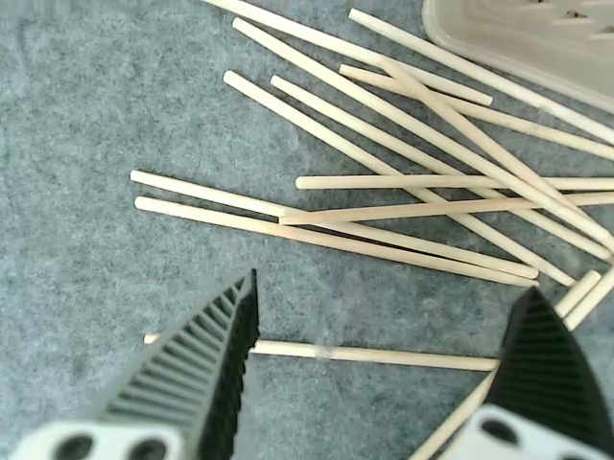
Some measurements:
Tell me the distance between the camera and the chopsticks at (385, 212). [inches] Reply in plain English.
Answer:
7.2 in from the camera.
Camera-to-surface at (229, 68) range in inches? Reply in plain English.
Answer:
Maybe 7.0 in.
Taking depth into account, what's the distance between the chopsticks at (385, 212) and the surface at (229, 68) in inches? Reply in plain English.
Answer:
Approximately 3.4 in.
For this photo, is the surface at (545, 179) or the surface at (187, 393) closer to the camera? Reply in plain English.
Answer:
The closer one is the surface at (187, 393).
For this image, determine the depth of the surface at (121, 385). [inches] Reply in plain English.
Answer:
3.4 in from the camera.
